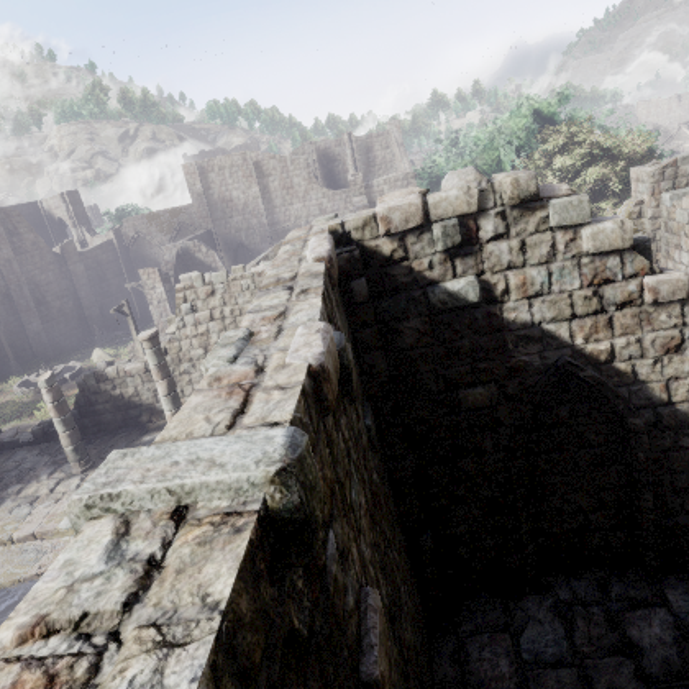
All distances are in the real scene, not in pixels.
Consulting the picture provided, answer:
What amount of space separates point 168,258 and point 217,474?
128 feet

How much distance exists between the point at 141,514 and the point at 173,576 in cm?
38

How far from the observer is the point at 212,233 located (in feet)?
158

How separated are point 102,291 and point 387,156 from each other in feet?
103

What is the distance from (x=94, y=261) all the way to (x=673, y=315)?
47793 mm

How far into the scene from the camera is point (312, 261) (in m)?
5.20

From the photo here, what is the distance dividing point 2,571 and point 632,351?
1535 centimetres

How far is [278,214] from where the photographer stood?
157 ft

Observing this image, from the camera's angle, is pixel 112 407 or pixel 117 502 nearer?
pixel 117 502

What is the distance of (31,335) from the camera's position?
4188 centimetres

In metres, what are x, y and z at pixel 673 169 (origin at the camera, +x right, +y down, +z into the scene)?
(9.92, -5.32, 15.32)

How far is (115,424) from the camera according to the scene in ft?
64.2

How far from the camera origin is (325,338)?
127 inches

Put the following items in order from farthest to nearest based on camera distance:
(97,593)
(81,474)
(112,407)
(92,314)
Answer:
(92,314), (112,407), (81,474), (97,593)

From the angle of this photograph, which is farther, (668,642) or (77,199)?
(77,199)

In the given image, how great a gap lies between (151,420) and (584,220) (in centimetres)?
1684

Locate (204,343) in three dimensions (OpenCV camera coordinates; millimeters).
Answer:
(-4873, -106, 18361)

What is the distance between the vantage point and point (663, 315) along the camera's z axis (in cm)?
736

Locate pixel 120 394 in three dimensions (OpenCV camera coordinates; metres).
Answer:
(-8.02, 1.71, 19.13)

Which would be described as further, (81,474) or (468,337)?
(81,474)

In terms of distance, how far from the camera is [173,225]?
157 ft

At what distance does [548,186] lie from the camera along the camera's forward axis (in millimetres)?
6927

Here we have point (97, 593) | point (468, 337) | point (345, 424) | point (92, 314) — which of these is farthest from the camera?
point (92, 314)
